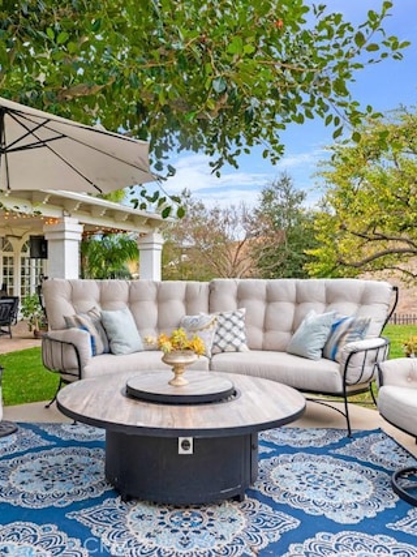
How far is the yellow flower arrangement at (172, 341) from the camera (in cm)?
268.0
